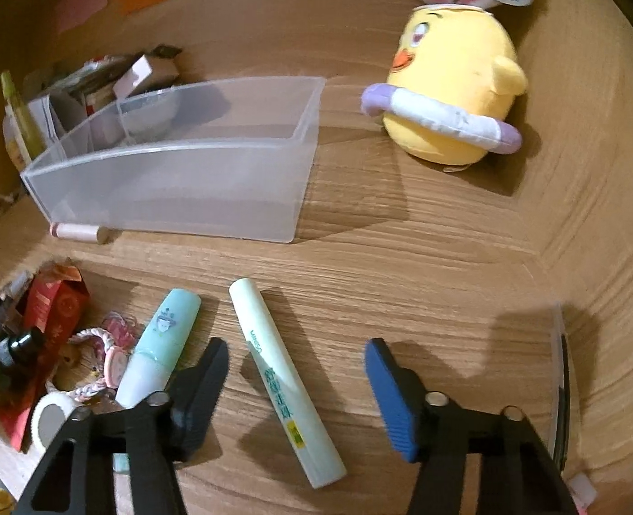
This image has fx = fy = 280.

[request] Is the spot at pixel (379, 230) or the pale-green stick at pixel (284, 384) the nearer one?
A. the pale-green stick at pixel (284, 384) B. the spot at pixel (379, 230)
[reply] A. the pale-green stick at pixel (284, 384)
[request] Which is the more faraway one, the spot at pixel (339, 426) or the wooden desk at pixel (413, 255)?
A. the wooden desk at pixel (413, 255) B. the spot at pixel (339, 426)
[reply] A. the wooden desk at pixel (413, 255)
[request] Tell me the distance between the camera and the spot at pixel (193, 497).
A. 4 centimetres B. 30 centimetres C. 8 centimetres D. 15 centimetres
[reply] C. 8 centimetres
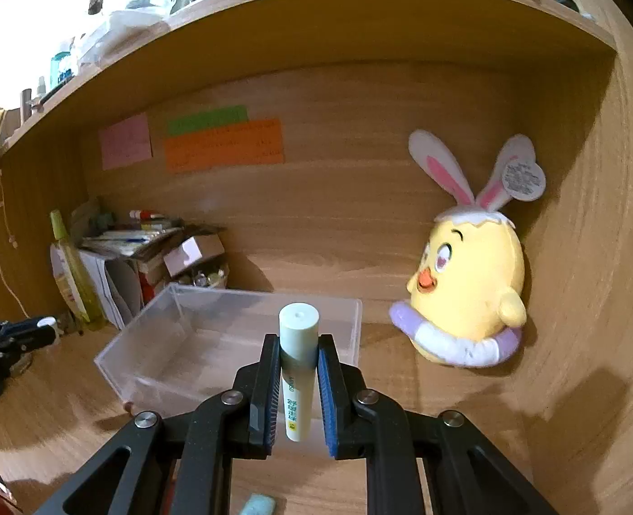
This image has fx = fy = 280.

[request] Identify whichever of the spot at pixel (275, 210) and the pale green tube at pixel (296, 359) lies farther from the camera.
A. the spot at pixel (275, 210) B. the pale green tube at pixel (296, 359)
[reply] A. the spot at pixel (275, 210)
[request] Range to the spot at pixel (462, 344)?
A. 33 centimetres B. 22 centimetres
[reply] B. 22 centimetres
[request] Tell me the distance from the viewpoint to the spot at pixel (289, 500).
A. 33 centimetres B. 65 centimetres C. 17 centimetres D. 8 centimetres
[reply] C. 17 centimetres
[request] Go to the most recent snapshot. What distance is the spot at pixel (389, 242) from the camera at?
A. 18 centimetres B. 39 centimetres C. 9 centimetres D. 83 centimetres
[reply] B. 39 centimetres
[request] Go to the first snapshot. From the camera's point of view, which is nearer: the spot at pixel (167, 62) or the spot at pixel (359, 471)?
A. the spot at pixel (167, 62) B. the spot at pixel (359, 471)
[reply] B. the spot at pixel (359, 471)
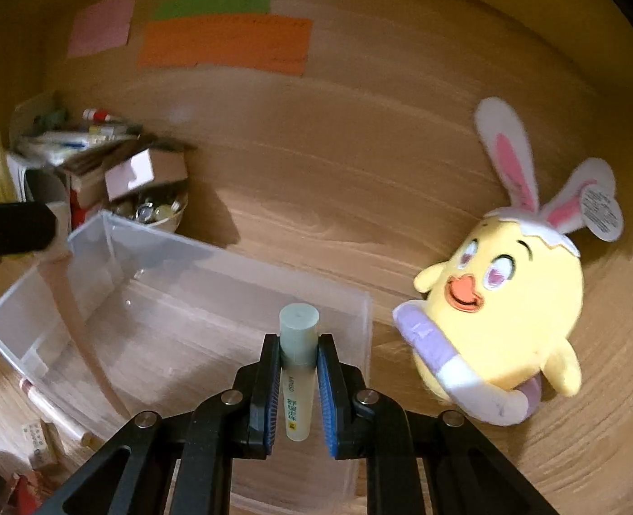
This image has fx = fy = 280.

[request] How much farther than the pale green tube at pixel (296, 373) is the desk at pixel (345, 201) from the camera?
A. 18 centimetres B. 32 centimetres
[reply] A. 18 centimetres
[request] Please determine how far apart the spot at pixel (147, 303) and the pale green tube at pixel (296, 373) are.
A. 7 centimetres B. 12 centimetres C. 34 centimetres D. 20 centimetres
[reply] D. 20 centimetres
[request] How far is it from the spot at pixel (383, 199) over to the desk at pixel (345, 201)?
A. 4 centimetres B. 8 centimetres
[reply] A. 4 centimetres
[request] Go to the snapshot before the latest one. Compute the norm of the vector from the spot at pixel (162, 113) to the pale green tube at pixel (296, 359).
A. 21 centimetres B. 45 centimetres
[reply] B. 45 centimetres
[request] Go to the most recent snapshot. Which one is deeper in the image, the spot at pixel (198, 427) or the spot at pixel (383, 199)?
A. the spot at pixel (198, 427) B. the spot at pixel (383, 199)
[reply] B. the spot at pixel (383, 199)
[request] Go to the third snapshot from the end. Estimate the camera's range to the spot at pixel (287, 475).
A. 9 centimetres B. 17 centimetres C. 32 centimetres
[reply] A. 9 centimetres
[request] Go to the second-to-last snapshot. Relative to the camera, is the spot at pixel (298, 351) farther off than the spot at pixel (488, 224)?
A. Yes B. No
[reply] B. No
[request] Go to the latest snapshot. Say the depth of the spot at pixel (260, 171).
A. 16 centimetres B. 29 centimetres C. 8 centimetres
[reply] B. 29 centimetres
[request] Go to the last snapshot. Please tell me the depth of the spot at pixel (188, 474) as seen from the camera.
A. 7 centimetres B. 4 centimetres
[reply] B. 4 centimetres
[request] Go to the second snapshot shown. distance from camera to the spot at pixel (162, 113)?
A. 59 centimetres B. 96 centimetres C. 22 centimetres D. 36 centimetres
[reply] D. 36 centimetres
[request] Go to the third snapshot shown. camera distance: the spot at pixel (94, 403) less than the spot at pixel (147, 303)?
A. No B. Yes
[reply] B. Yes
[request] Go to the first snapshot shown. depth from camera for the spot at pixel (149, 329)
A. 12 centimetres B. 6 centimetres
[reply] A. 12 centimetres
